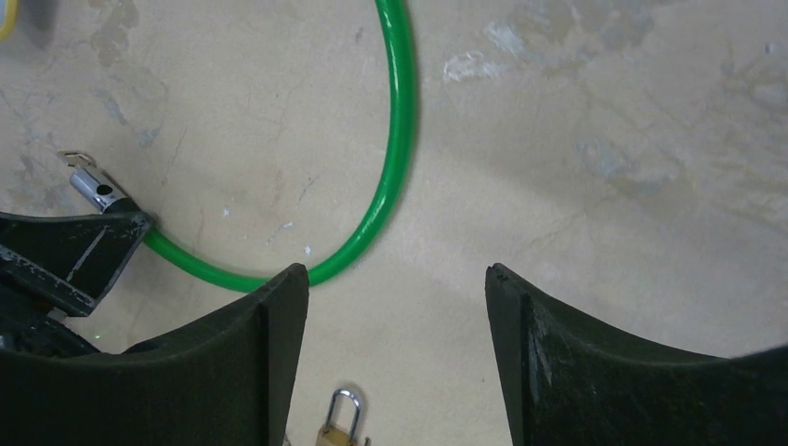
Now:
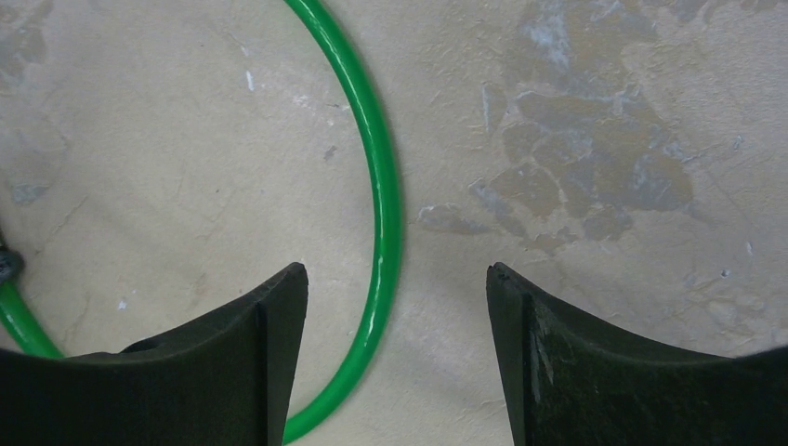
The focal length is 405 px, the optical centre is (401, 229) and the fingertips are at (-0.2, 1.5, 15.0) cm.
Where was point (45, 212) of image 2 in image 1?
[162, 148]
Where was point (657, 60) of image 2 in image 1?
out of view
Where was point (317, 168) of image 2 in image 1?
[351, 52]
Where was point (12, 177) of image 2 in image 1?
[136, 125]
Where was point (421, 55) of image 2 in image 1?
out of view
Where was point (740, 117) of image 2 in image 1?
out of view
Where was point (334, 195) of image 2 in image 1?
[368, 73]
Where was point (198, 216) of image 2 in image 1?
[267, 122]
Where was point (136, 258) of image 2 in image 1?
[229, 170]
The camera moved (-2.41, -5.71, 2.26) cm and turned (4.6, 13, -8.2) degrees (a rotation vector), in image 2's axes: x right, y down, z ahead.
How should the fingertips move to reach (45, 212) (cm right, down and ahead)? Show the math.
In image 1: (162, 148)
Lens distortion: small
Corrected for the turn = (162, 148) rotated by (-4.6, -13, 8.2) degrees = (38, 124)
Parallax in y = 124 - 212 = -88 px
Pixels from centre = 124 - 229 = -105 px
Depth = (focal length · move down - pixels from centre · move ahead) / parallax = (405 · (-5.71) - (-105) · 2.26) / (-88) = (-2312.55 - (-237.3)) / (-88) = -2075.25 / (-88) = 23.6 cm
Right of the camera ≈ -21.1 cm
Down from the camera ≈ -1.0 cm
From the fingertips = (right, down, depth) - fingertips = (-21.1, -1.0, 23.6) - (-0.2, 1.5, 15.0) = (-20.9, -2.5, 8.6) cm
Between the fingers? no
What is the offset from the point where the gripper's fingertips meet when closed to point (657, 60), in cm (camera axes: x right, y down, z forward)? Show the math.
In image 1: out of view, so can't triangulate
Estimated depth ≈ 16.1 cm
Right of the camera = (x - centre x) · depth / focal length = (657 - 401) · 16.1 / 405 = 10.2 cm
Down from the camera = (y - centre y) · depth / focal length = (60 - 229) · 16.1 / 405 = -6.7 cm
From the fingertips = (right, down, depth) - fingertips = (10.2, -6.7, 16.1) - (-0.2, 1.5, 15.0) = (10.4, -8.2, 1.1) cm
Between the fingers? no
